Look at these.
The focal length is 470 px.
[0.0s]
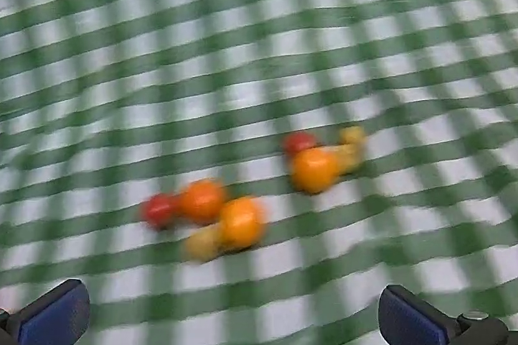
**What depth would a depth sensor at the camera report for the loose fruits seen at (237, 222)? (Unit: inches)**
Roughly 14.5 inches.

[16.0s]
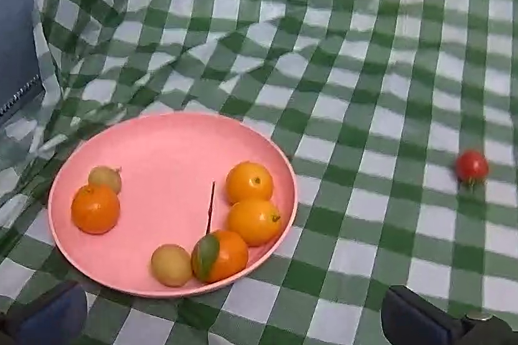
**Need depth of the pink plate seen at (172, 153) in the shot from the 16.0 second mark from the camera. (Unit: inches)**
Roughly 16.7 inches.

